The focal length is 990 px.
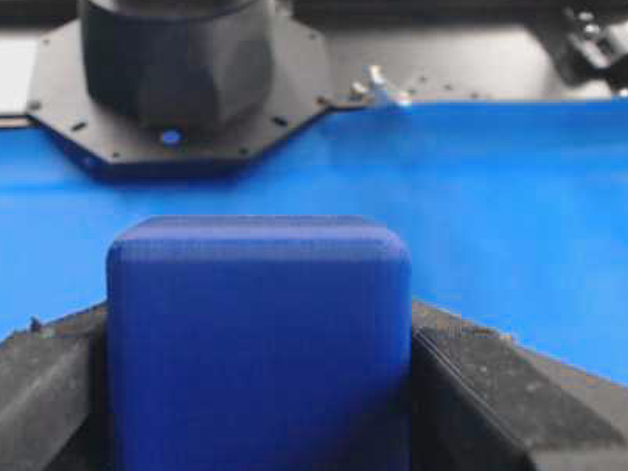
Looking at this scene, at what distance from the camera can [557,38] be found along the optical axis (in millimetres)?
783

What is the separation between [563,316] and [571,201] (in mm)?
101

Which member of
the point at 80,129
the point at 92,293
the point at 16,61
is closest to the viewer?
the point at 92,293

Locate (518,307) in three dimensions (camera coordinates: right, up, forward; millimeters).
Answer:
(115, -40, 563)

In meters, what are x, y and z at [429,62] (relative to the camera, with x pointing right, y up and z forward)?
(0.085, 0.128, 0.748)

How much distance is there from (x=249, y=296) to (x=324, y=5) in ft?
2.273

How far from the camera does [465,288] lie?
57.2 centimetres

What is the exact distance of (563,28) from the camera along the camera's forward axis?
793 mm

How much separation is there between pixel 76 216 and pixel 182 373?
489 mm

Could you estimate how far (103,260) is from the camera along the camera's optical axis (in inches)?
22.49

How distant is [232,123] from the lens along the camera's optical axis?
2.085 feet

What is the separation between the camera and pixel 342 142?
65.2cm

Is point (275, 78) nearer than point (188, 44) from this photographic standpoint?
No

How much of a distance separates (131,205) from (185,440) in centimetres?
49.0

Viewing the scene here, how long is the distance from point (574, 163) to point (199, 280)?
569mm

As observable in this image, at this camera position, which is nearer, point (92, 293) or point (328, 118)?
point (92, 293)

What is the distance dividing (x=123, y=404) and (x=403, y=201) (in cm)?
50.5

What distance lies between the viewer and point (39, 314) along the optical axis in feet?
1.767

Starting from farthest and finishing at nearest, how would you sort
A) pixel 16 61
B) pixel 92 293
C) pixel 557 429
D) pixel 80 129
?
pixel 16 61 > pixel 80 129 > pixel 92 293 > pixel 557 429

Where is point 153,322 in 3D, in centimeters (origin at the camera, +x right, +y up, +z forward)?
(-2.0, -1.1, 12.4)

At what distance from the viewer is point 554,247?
60.0 centimetres

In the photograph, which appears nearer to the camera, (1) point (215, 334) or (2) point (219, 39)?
(1) point (215, 334)

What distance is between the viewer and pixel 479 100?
660mm
